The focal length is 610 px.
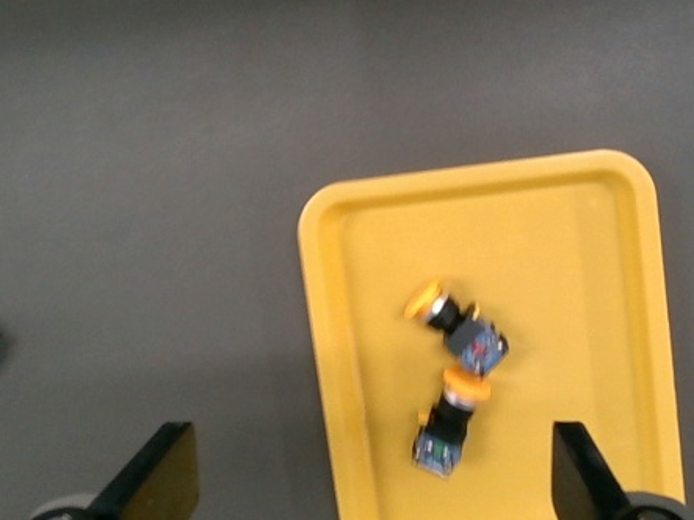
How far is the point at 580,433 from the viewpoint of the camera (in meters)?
0.139

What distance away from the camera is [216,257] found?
0.525 metres

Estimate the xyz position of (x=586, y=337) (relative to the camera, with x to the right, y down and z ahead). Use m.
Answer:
(0.188, 0.061, 0.463)

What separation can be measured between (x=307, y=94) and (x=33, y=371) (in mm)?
355

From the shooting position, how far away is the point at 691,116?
1.394 feet

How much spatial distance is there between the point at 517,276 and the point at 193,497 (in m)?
0.358

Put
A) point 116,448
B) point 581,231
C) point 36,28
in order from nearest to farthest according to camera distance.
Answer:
point 581,231 < point 36,28 < point 116,448

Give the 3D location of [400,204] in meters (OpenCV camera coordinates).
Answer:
(0.043, -0.045, 0.479)

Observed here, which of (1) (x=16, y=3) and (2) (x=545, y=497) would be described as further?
(1) (x=16, y=3)

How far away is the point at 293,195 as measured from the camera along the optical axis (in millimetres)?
502

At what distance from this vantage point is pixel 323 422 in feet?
1.718

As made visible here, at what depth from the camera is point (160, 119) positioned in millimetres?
519

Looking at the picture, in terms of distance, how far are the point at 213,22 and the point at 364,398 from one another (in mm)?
333

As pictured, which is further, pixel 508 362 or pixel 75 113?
pixel 75 113

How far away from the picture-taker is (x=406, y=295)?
1.611 feet

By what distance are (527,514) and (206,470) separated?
0.278 m

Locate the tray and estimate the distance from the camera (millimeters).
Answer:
(586, 292), 458 millimeters

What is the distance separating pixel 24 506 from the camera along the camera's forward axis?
0.599m
